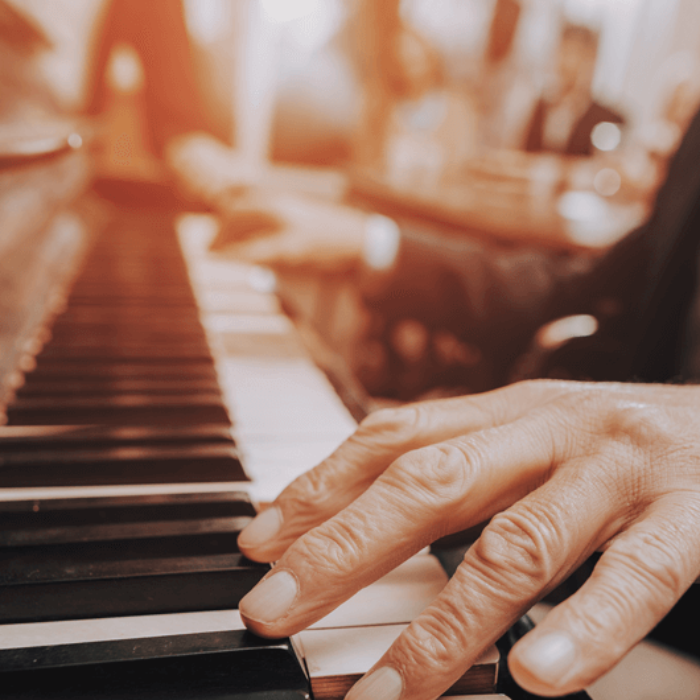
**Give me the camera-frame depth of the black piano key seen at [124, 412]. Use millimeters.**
367mm.

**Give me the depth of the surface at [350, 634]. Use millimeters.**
266mm.

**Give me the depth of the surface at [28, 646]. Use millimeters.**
252mm.

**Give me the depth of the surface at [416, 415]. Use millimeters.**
314mm.

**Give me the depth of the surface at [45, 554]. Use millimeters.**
283mm.

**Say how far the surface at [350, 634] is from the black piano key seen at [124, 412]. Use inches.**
5.8in.

